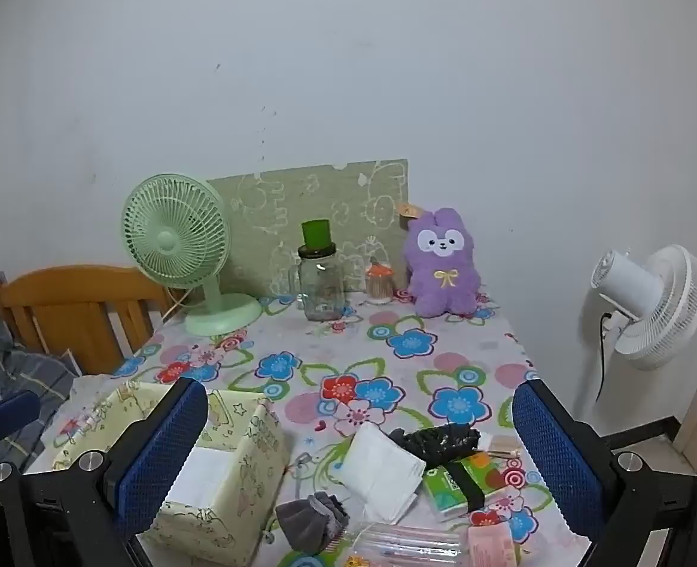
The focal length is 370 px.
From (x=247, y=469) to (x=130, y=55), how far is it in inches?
36.54

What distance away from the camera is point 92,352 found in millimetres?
957

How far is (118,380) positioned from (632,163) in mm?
1203

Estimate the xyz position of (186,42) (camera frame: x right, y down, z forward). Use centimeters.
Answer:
(-37.6, -54.5, 65.1)

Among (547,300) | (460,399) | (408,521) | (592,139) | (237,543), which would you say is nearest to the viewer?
(237,543)

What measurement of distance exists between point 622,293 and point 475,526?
1.954ft

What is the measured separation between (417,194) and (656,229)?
0.666m

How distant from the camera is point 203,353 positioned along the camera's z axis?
0.638 metres

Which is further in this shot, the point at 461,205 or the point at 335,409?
the point at 461,205

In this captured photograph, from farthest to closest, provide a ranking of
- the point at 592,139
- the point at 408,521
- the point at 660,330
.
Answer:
the point at 592,139, the point at 660,330, the point at 408,521

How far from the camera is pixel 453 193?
74.8cm

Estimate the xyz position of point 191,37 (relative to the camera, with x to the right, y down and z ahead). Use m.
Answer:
(-0.362, -0.555, 0.646)

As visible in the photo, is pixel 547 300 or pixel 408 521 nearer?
pixel 408 521

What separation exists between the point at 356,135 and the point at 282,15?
32.1cm

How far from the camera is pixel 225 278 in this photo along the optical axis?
86.4 cm

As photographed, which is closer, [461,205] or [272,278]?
[461,205]

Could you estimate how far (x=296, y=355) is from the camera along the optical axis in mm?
606

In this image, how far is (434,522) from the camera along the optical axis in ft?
0.955

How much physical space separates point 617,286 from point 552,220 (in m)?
0.220

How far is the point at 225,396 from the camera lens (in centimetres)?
36.0

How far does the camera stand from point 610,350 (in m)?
0.676

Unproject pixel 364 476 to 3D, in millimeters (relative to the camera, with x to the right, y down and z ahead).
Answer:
(14, 184, 318)

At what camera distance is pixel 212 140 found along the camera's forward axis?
74.2 cm
